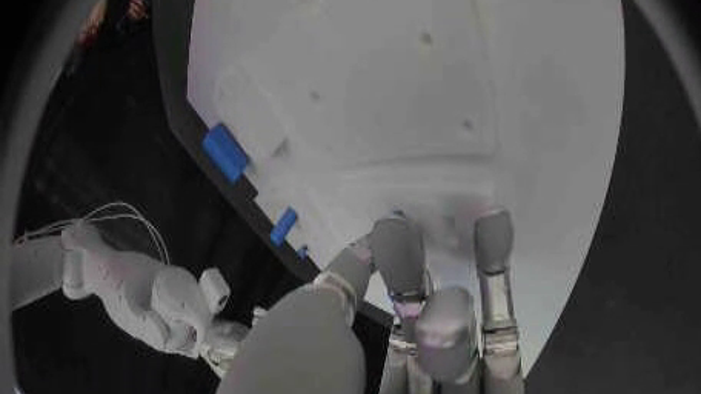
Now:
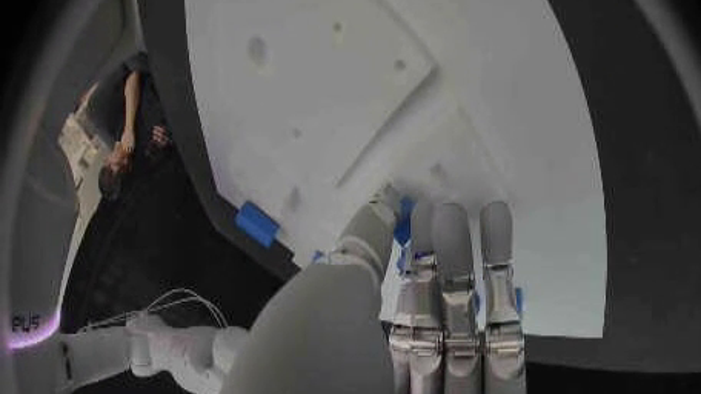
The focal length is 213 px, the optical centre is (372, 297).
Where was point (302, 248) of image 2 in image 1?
[272, 195]
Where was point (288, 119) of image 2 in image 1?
[311, 78]
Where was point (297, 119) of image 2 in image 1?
[323, 85]
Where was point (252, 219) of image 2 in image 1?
[223, 146]
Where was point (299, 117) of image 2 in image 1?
[326, 85]
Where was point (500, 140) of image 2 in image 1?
[513, 231]
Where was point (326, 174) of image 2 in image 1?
[331, 152]
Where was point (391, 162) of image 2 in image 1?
[407, 183]
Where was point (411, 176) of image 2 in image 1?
[421, 205]
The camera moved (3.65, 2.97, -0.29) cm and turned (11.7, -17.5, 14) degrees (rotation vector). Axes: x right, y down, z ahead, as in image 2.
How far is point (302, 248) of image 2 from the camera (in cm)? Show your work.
Match in image 1: (272, 195)
Lens distortion: too large to triangulate
Depth ≈ 29.8 cm
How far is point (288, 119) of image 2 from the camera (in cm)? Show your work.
Match in image 1: (311, 78)
Lens distortion: too large to triangulate
Depth ≈ 12.3 cm
